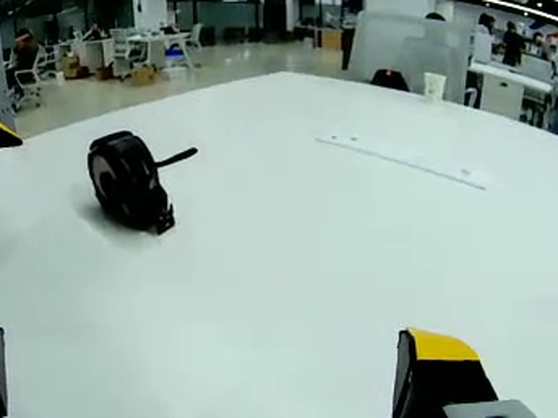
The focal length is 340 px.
The straight-line distance between the tape measure @ 128,182 and the spot at pixel 51,405 is 21.0 centimeters.
The straight-line distance between the spot at pixel 192,169 and the spot at pixel 153,146 is 11.0 centimeters.
The straight-line distance between the spot at pixel 331,255 and the spot at pixel 177,75 is 454.4 centimeters.
The straight-line distance between the spot at pixel 107,217 and the spot at pixel 490,264 is 39.9 centimeters.
The z-distance from the camera to the tape measure @ 128,182 is 29.6 centimeters.
